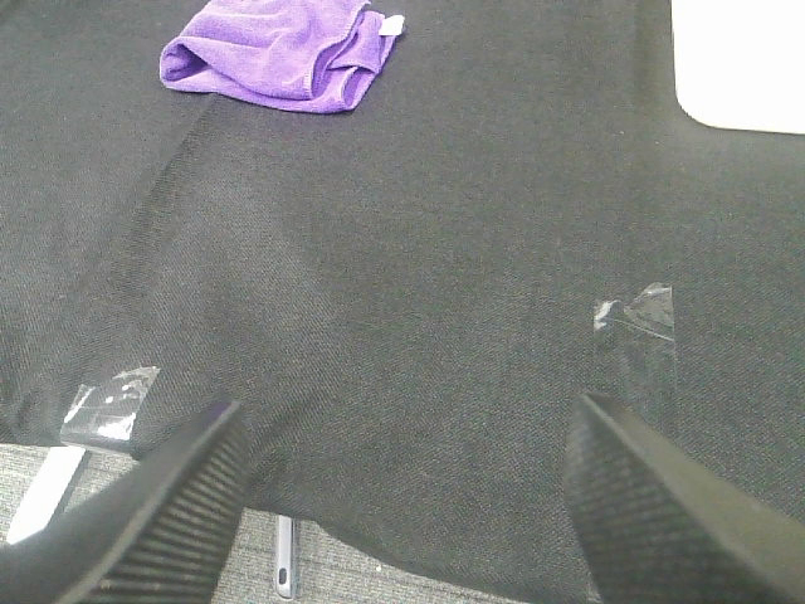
gap between jaw tips and the towel @ (292, 55)? Roughly is fine. Tell me briefly.
Estimated at 443 millimeters.
